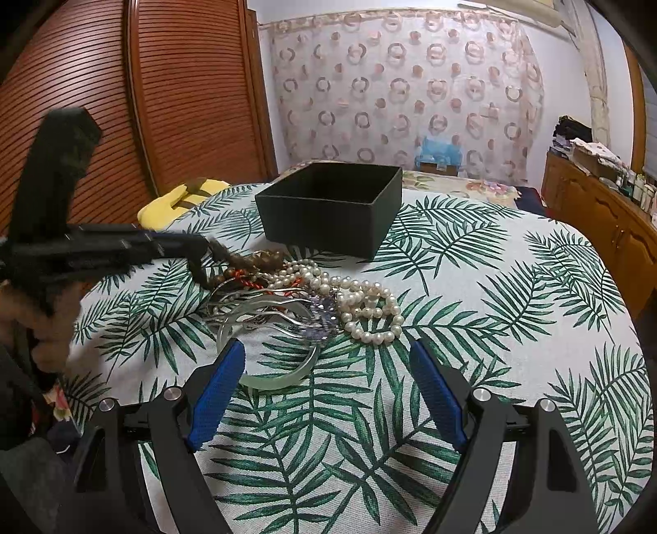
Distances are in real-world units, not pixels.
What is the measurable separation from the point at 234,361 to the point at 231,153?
4.199ft

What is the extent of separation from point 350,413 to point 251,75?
1536mm

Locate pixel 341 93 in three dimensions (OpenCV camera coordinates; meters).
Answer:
(0.115, -1.542, 1.717)

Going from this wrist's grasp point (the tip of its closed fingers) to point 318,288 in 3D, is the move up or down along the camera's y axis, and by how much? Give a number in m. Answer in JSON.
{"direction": "up", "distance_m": 0.028}

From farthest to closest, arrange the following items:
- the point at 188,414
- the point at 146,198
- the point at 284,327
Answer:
the point at 146,198 → the point at 284,327 → the point at 188,414

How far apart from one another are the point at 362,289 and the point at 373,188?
17.4cm

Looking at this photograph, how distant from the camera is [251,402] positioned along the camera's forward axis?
138 millimetres

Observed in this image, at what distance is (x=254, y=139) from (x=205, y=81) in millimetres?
473

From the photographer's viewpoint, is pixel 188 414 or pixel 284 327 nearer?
pixel 188 414

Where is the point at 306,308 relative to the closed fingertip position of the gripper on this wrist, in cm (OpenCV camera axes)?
(-1.6, -1.5, 4.3)

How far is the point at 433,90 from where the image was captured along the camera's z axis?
4.789 feet

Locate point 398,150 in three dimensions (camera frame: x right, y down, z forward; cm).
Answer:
(59.7, -107.3, 188.9)

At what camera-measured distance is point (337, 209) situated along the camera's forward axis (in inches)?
8.48

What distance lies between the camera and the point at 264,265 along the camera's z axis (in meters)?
0.21

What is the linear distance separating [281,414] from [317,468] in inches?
1.57

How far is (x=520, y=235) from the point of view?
244mm

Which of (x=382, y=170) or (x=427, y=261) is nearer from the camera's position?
(x=427, y=261)

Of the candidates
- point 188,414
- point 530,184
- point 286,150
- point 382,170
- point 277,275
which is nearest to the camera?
point 188,414

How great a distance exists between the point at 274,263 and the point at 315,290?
58mm

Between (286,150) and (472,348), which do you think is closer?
(472,348)

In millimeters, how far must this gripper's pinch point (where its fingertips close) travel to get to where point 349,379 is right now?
34

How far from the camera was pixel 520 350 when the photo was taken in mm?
137

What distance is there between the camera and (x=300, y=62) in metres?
1.61

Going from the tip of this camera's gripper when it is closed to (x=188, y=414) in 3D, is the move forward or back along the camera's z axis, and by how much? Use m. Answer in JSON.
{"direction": "back", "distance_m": 0.069}

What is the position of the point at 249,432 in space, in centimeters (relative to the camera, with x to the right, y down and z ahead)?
(-4.5, 9.0, 12.2)

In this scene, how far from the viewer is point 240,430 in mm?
124

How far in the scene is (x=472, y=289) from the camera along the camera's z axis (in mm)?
191
